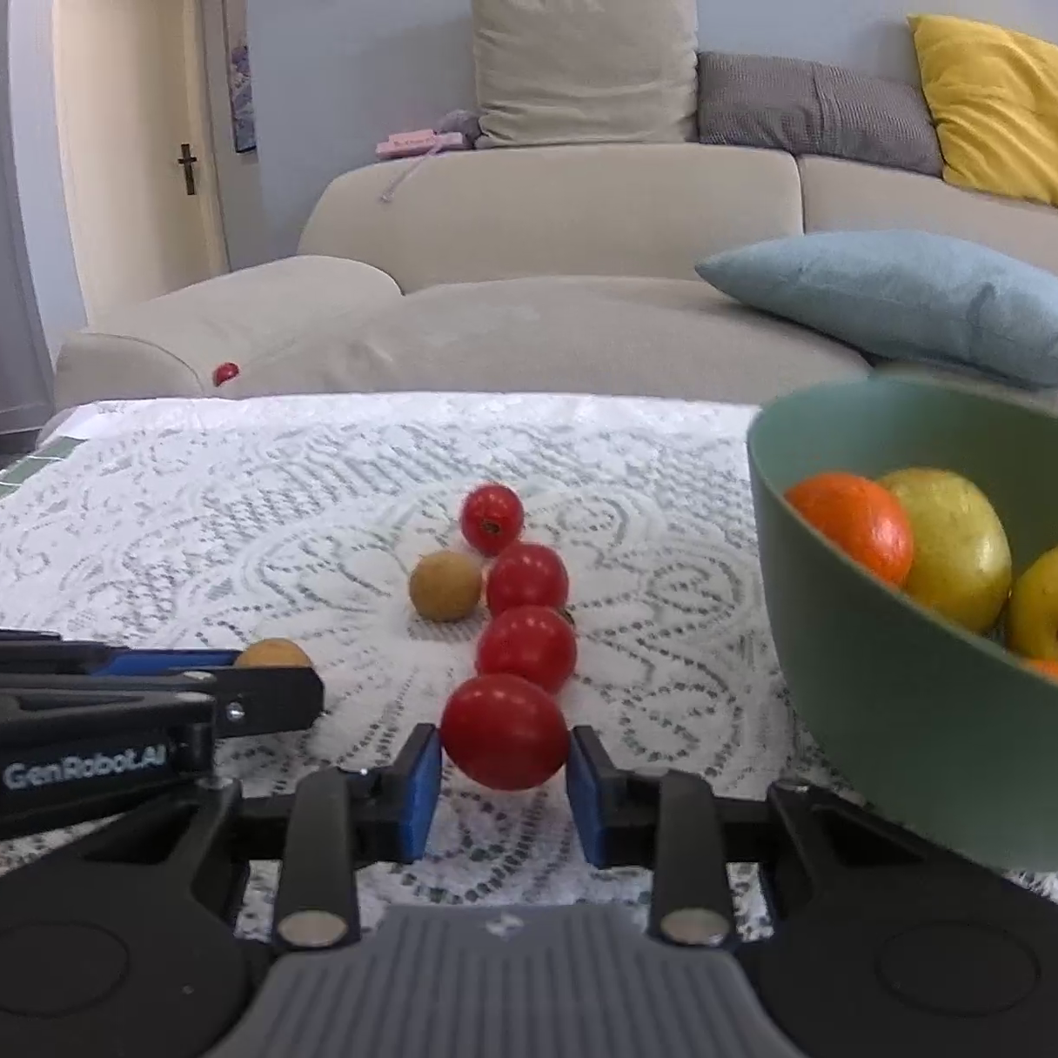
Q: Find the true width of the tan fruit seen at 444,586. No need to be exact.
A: 0.03m
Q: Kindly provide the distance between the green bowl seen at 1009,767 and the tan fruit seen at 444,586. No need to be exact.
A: 0.19m
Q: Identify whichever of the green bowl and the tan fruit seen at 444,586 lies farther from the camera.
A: the tan fruit
